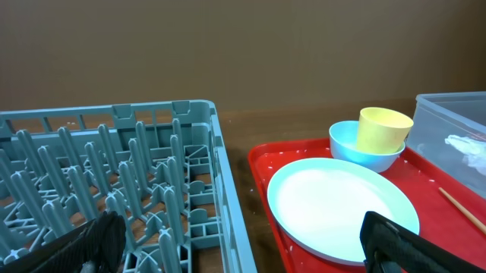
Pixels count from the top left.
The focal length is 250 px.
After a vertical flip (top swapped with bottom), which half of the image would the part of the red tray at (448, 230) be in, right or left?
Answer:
right
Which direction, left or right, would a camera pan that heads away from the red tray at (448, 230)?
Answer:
left
